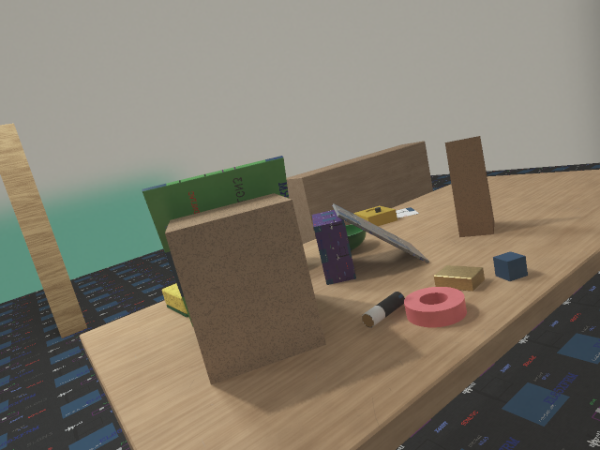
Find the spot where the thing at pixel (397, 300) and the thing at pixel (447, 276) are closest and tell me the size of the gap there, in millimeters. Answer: 59
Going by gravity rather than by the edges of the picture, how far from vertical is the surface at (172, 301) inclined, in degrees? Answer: 0
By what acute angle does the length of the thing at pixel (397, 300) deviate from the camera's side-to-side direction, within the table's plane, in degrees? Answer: 43
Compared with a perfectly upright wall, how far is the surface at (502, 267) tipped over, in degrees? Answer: 0
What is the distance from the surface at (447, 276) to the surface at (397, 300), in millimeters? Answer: 81
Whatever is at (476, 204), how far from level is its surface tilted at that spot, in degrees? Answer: 90
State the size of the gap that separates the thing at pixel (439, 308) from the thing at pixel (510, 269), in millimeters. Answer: 82
